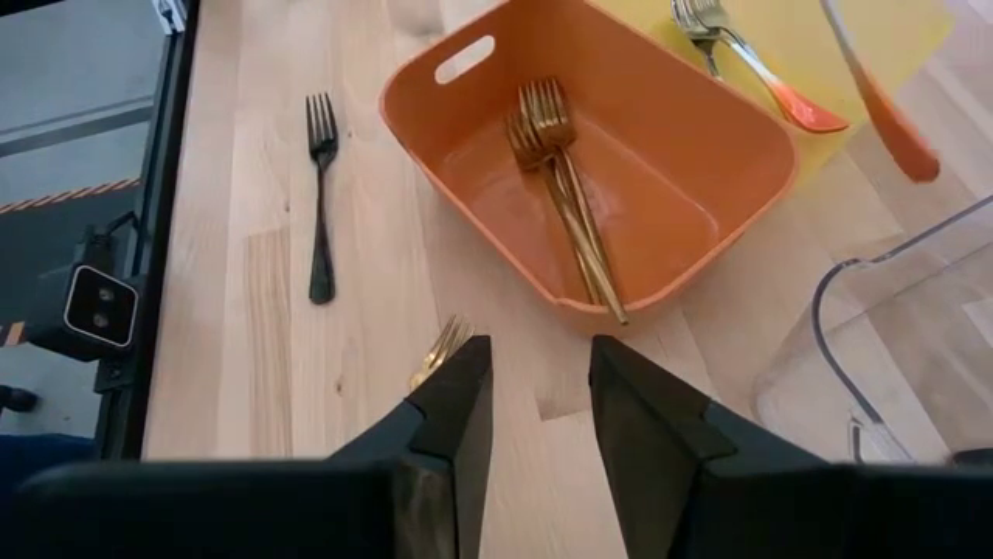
### how far left-right is the orange tray at [685, 154] relative to the hand
Measure in cm. Roughly is fine. Don't use digits.
right by eleven centimetres

### gripper to the yellow tray at [902, 28] move?? left right up down fwd back
Measure in cm. Roughly is fine. Don't use digits.
right by twenty-three centimetres, up by nine centimetres, forward by twenty-four centimetres

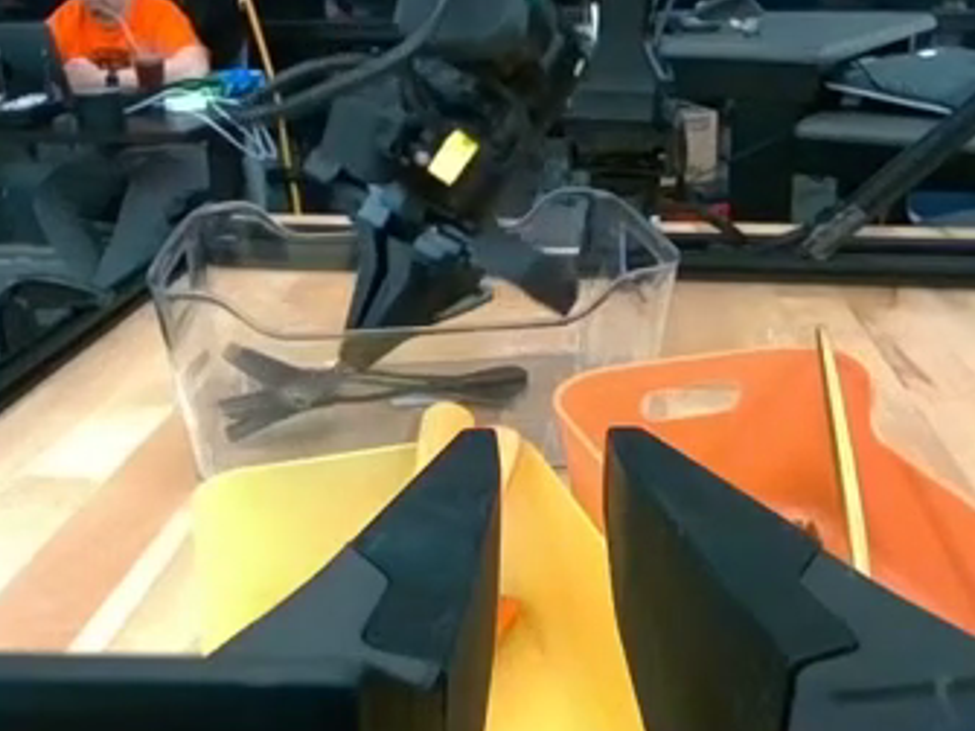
### how far left-right is the orange plastic tray at [953, 563] relative to the hand
Measure in cm. Roughly is fine. Don't use digits.
right by eighteen centimetres

